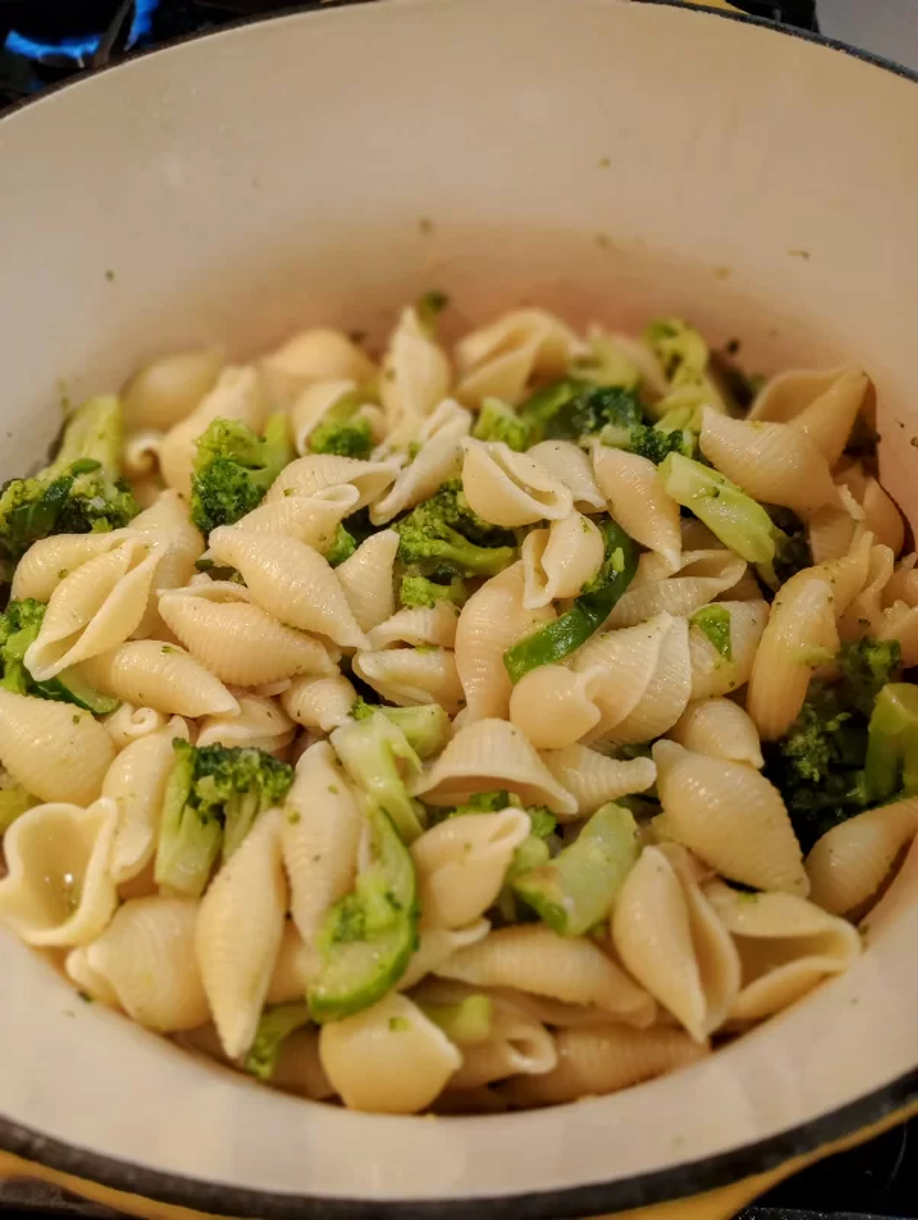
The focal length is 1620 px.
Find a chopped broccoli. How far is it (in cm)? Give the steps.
Pixel: (369, 927)
Edges: (339, 1019), (378, 717)
Size in pixels = √((378 − 339)² + (1019 − 717)²) = 305 px
Physical size ≈ 4.8 cm
Distance from the camera = focal length × physical size / size in pixels = 1620 × 4.8 / 305 = 25.5 cm
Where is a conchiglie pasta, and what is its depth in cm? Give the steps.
Pixel: (241, 932)
Edges: (226, 1051), (263, 813)
Size in pixels = √((263 − 226)² + (1051 − 813)²) = 241 px
Physical size ≈ 3.9 cm
Distance from the camera = focal length × physical size / size in pixels = 1620 × 3.9 / 241 = 26.2 cm
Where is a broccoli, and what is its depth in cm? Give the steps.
Pixel: (836, 741)
Edges: (801, 844), (877, 641)
Size in pixels = √((877 − 801)² + (844 − 641)²) = 217 px
Physical size ≈ 3.9 cm
Distance from the camera = focal length × physical size / size in pixels = 1620 × 3.9 / 217 = 29.1 cm
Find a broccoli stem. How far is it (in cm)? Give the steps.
Pixel: (580, 610)
Edges: (516, 682), (635, 546)
Size in pixels = √((635 − 516)² + (682 − 546)²) = 181 px
Physical size ≈ 3.3 cm
Distance from the camera = focal length × physical size / size in pixels = 1620 × 3.3 / 181 = 29.5 cm
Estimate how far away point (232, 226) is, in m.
0.359
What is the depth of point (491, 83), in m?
0.349
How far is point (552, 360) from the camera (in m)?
0.377
